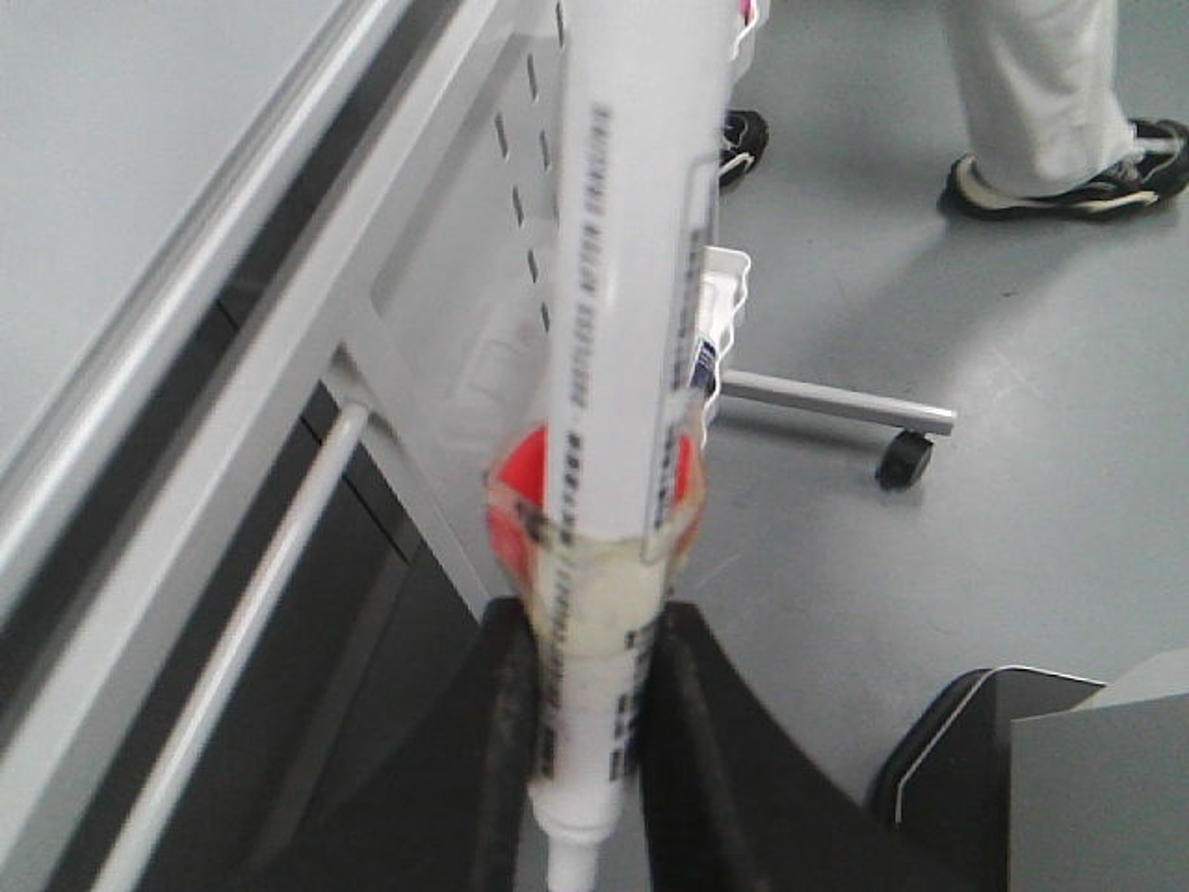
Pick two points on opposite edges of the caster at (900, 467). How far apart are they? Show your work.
True size ≈ 7.8 cm
Edge pixels: (890, 490), (918, 433)
Size in pixels = sqrt((918 - 890)^2 + (490 - 433)^2) = 64 px
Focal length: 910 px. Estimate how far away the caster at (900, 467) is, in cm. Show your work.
Distance from the camera = focal length * true size / size in pixels = 910 * 7.8 / 64 = 110.9 cm
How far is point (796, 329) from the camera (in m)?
1.229
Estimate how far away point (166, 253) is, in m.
0.222
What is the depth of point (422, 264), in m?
0.349
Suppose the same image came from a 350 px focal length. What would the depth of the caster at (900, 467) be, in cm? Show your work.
Distance from the camera = focal length * true size / size in pixels = 350 * 7.8 / 64 = 42.7 cm
